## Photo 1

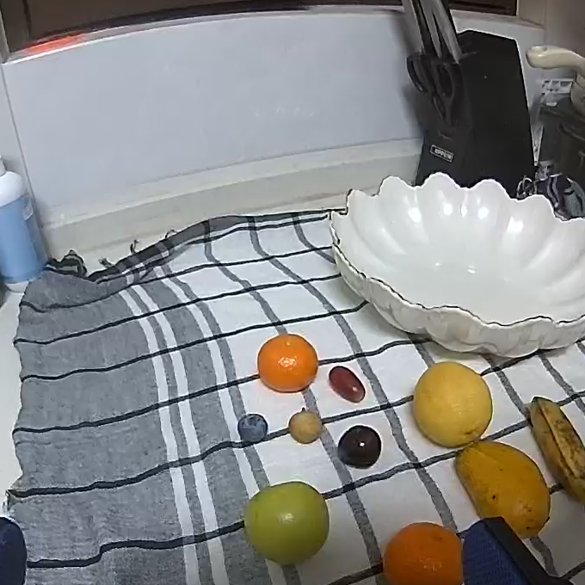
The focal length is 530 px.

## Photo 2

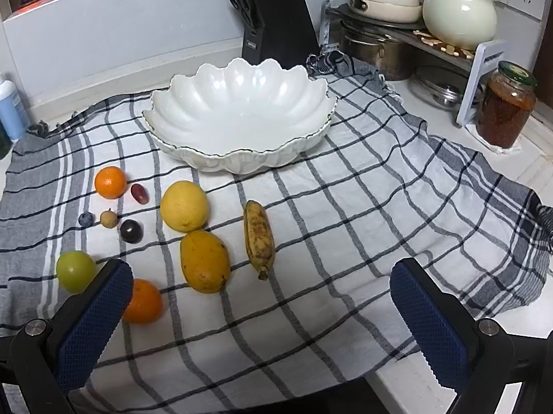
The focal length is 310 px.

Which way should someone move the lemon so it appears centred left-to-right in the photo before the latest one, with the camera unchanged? Left
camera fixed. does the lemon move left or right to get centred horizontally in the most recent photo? Right
